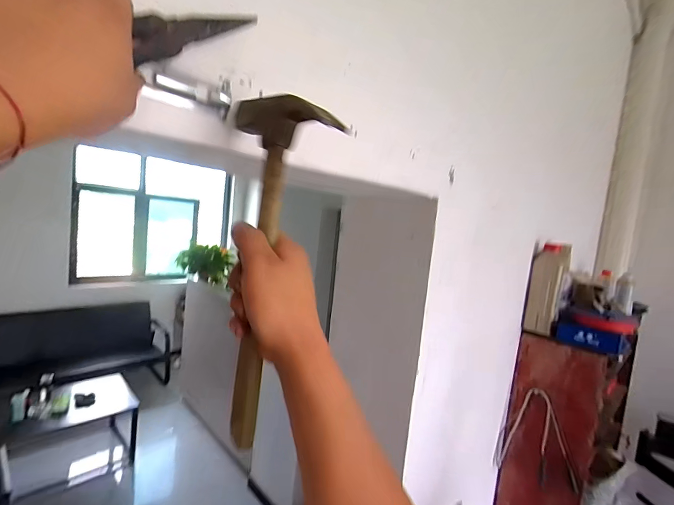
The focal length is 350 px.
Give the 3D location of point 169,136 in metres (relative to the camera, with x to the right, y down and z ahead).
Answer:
(-0.161, -0.111, 0.334)

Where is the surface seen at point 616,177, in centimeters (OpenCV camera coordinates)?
(173.6, -46.4, 215.5)

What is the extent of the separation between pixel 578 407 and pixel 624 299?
0.788m

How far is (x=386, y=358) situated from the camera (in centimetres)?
76.9

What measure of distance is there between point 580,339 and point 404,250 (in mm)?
712

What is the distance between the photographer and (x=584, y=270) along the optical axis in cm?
176.0

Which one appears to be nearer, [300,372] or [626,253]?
[300,372]

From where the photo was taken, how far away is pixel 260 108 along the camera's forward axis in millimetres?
320

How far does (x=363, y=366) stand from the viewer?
0.813 metres

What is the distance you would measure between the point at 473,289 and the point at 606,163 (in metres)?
1.414

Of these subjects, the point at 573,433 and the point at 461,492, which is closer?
the point at 573,433

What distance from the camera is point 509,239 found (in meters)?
1.248

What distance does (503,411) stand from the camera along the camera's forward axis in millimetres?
1203

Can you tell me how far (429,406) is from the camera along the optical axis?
1506 mm

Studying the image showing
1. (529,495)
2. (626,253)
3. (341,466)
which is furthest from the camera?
(626,253)

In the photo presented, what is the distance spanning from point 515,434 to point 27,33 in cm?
146.1

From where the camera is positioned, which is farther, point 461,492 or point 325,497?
point 461,492

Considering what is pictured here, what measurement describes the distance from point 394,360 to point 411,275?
190 millimetres

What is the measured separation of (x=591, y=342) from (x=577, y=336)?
0.037 m

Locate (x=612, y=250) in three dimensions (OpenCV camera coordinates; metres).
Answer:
(1.530, -0.009, 1.935)

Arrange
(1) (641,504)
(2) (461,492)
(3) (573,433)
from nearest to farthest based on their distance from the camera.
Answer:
(3) (573,433) → (2) (461,492) → (1) (641,504)

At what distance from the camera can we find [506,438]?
3.940ft

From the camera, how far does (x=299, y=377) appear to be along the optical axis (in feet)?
0.878
